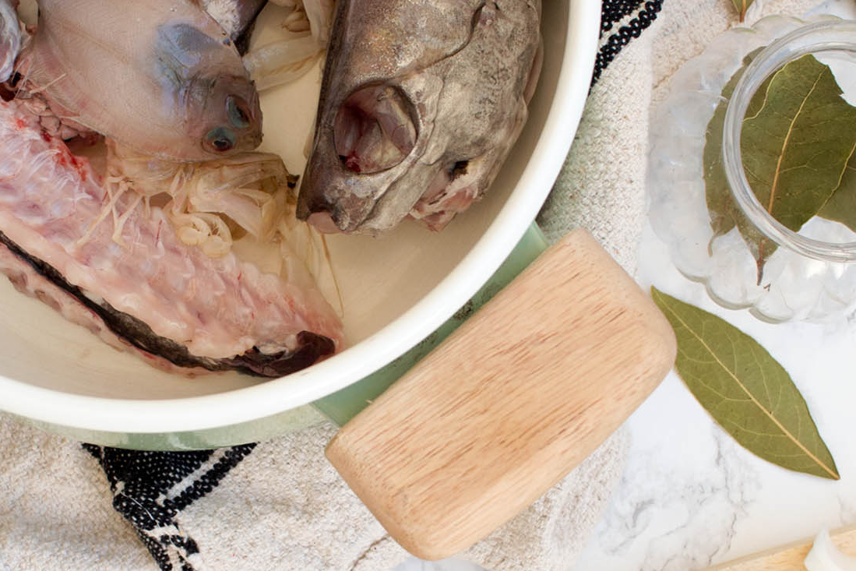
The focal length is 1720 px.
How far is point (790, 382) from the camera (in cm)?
57.7
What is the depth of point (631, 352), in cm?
42.3
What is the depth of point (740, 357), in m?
0.575
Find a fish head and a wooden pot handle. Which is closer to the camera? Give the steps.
Fish head: at (209, 87), depth ≈ 47.7 cm
Wooden pot handle: at (506, 402), depth ≈ 42.3 cm
Compare the depths: 42.3 < 47.7
Closer: wooden pot handle
